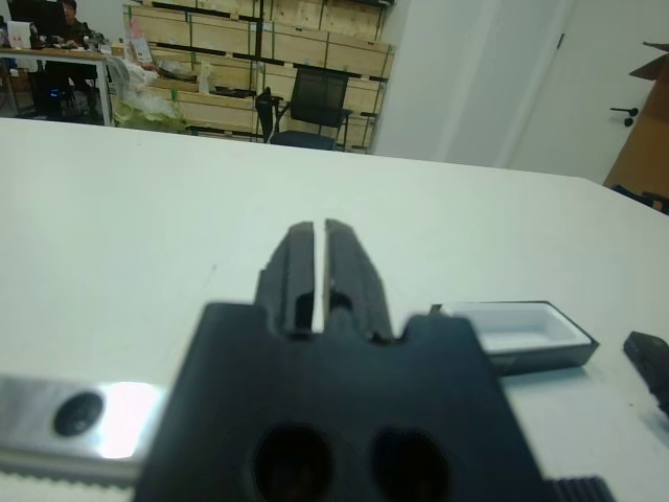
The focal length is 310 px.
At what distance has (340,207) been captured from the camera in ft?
1.386

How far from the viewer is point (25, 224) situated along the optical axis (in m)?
0.268

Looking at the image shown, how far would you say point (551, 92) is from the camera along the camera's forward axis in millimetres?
2241

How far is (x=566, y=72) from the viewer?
2.117 metres

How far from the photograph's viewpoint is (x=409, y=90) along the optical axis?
255.0 centimetres

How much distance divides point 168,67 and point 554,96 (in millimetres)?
3016

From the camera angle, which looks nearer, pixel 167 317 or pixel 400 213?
pixel 167 317

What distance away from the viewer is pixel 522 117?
2482 mm

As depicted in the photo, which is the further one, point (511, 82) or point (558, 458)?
point (511, 82)

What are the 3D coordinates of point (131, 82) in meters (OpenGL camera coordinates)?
(-1.307, 1.204, -2.165)

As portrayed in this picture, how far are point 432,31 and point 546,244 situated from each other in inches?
103.65

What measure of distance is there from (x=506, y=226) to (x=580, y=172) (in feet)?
7.048

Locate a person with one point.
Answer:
(69,15)

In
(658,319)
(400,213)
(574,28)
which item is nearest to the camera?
(658,319)

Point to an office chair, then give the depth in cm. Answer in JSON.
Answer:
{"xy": [313, 106], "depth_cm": 235.8}

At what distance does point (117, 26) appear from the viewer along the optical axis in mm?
2615

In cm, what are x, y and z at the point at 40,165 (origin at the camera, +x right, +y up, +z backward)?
(-36.4, 11.5, -40.1)

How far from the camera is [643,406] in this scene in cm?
18.3

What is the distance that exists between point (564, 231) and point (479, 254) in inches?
9.03
